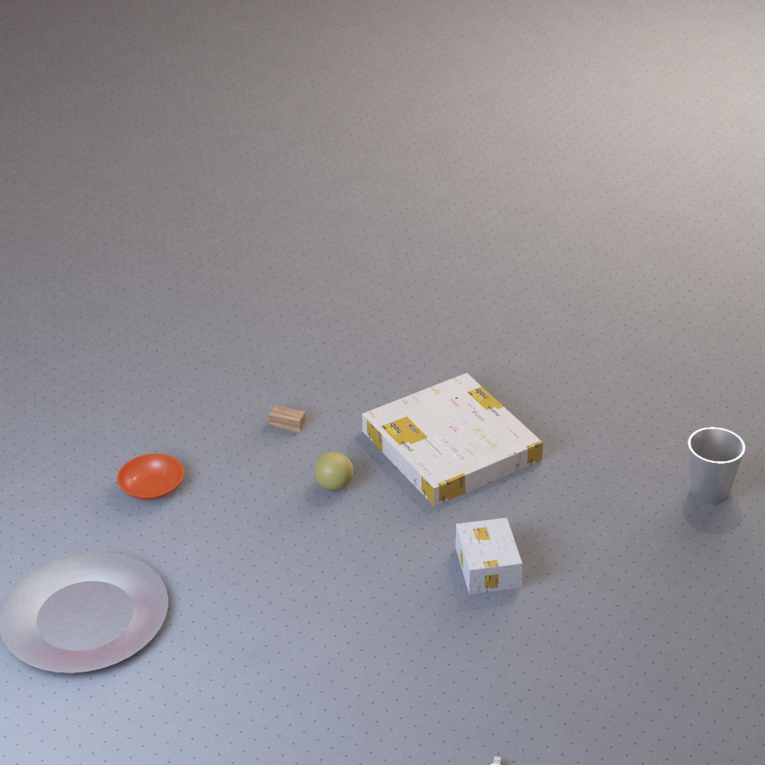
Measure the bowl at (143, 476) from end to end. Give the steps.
Real span: about 9.8 cm
Edge pixels: (117, 476), (183, 476)
Span in the image = 183 - 117 = 66 px
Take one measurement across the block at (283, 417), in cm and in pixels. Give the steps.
Real span: about 5.9 cm
Edge pixels: (268, 415), (305, 422)
Span in the image = sqrt((305 - 268)^2 + (422 - 415)^2) = 38 px
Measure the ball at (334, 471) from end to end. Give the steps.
Real span: about 5.6 cm
Edge pixels: (314, 471), (353, 471)
Span in the image = 353 - 314 = 39 px
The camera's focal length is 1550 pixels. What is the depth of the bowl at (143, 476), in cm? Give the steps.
Depth = focal length * real span / span in the image = 1550 * 9.8 / 66 = 230.2 cm
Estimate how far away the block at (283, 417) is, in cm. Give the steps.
Depth = focal length * real span / span in the image = 1550 * 5.9 / 38 = 240.7 cm
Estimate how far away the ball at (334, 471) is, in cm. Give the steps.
Depth = focal length * real span / span in the image = 1550 * 5.6 / 39 = 222.6 cm
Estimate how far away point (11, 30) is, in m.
3.617
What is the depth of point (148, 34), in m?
3.583
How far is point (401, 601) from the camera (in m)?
2.121
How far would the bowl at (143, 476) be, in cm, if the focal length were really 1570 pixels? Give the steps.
Depth = focal length * real span / span in the image = 1570 * 9.8 / 66 = 233.1 cm
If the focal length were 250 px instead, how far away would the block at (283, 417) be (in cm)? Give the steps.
Depth = focal length * real span / span in the image = 250 * 5.9 / 38 = 38.8 cm
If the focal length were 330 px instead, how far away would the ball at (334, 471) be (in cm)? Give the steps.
Depth = focal length * real span / span in the image = 330 * 5.6 / 39 = 47.4 cm
